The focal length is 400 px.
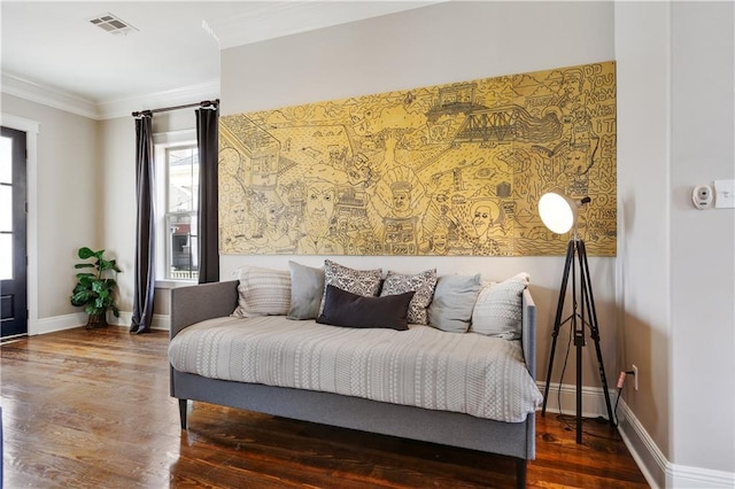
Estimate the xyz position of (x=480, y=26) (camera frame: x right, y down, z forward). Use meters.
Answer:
(0.78, -1.50, 2.75)

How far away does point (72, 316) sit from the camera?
16.9 feet

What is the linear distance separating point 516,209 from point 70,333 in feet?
17.2

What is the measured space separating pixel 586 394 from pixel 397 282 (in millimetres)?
1356

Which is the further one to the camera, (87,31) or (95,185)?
(95,185)

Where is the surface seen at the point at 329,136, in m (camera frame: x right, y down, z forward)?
(-0.30, -0.86, 3.14)

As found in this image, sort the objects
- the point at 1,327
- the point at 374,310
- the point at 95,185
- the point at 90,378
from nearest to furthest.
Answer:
the point at 374,310, the point at 90,378, the point at 1,327, the point at 95,185

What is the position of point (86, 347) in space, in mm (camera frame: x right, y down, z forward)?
(-2937, 1075, 4168)

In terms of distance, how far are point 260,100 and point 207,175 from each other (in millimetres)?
1443

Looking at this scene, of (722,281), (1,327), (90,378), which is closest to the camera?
(722,281)

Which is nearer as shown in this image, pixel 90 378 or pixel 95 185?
pixel 90 378

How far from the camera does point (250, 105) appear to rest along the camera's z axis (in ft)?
11.3

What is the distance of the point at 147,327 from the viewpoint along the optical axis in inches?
191

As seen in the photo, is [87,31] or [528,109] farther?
[87,31]

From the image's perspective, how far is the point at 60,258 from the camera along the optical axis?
197 inches

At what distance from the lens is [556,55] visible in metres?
2.57

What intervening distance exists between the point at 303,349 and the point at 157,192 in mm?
4005

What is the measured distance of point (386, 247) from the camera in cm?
298

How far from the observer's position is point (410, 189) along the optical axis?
9.55ft

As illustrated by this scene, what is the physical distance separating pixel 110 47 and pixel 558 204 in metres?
4.24

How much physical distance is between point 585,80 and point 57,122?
5800 millimetres

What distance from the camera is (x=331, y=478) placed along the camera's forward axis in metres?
1.81

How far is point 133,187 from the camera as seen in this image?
518cm
